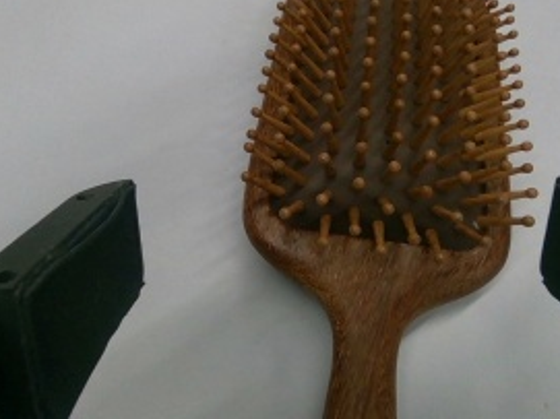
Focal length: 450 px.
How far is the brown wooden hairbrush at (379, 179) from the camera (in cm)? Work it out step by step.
Real size ≈ 7.1 cm
Opposite edges: (244, 179), (509, 179)
Size in the image = 509 − 244 = 265 px
Distance = focal length × real size / size in the image = 450 × 7.1 / 265 = 12.1 cm
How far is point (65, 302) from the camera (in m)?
0.065
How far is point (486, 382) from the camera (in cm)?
12.8
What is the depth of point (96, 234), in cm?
7.4
